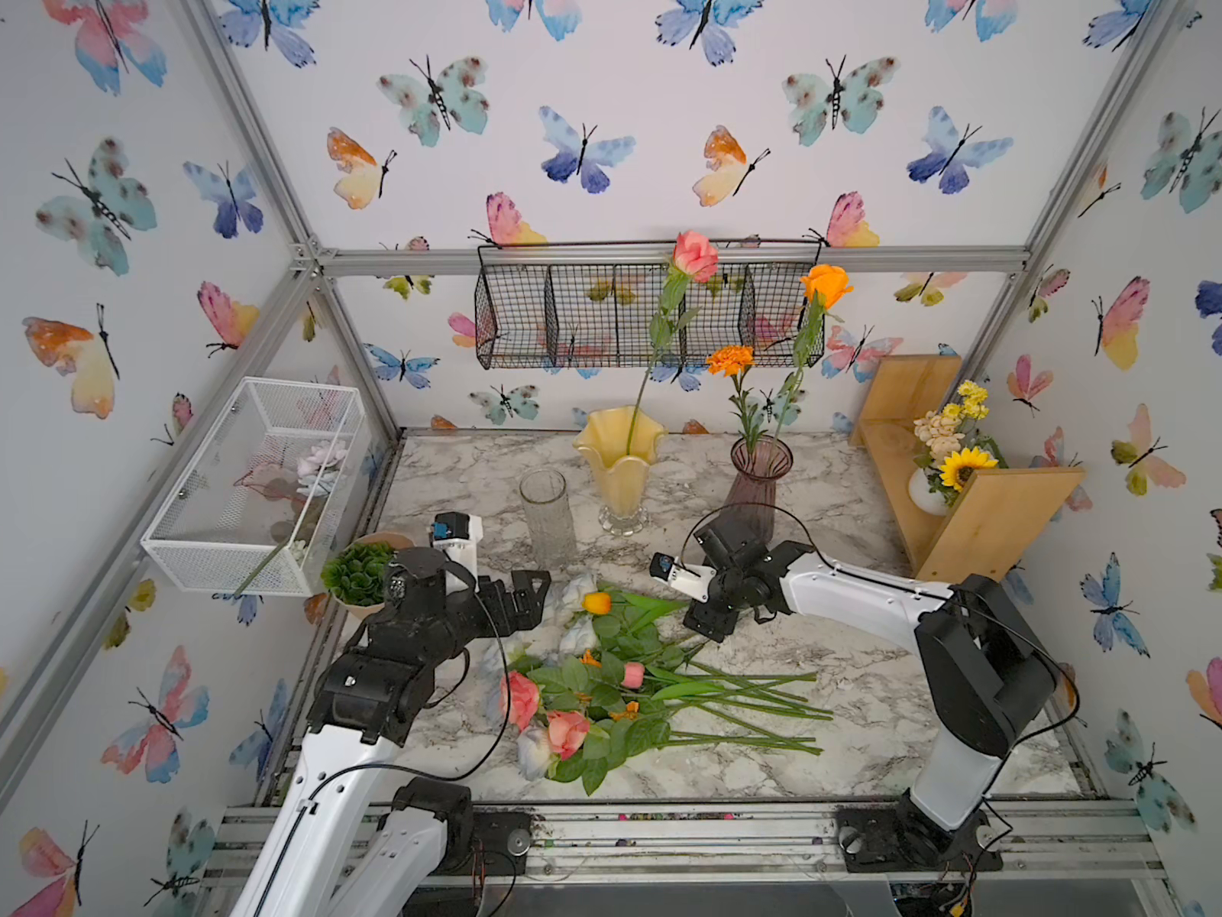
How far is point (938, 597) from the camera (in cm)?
51.6
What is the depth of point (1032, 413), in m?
0.986
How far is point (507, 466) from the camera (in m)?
1.185
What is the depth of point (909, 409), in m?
1.137
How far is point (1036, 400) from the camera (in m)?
0.999
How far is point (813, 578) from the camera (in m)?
0.621
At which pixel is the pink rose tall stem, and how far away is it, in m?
(696, 258), 0.812 m
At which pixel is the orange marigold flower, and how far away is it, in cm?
(731, 360), 84.3 cm
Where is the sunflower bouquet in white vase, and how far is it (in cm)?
(948, 457), 83.7 cm
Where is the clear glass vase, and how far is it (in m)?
(544, 490), 0.951 m
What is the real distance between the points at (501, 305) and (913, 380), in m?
0.767
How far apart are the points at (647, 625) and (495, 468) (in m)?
0.476
